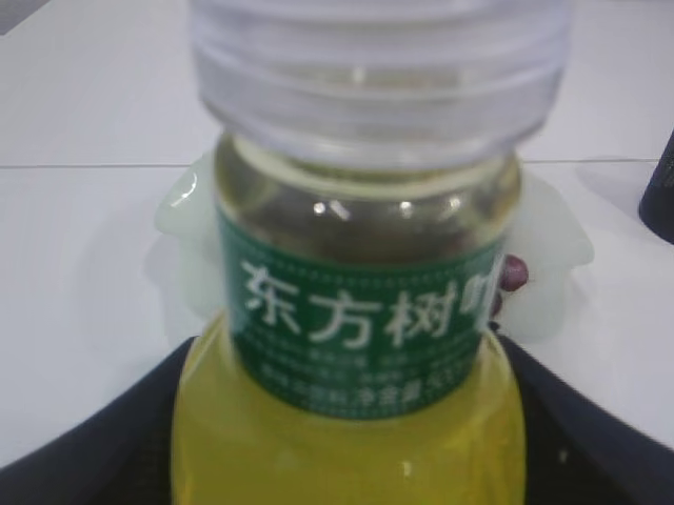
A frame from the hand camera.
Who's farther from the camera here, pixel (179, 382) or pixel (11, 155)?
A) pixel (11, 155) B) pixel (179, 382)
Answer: A
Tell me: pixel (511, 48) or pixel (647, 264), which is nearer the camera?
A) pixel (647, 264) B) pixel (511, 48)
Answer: A
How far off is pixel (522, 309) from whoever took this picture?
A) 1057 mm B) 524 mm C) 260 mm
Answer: C
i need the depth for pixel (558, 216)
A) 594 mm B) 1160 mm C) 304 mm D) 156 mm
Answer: C
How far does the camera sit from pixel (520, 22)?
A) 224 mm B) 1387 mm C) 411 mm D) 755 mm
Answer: D
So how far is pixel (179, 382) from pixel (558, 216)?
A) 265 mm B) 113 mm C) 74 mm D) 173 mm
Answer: A
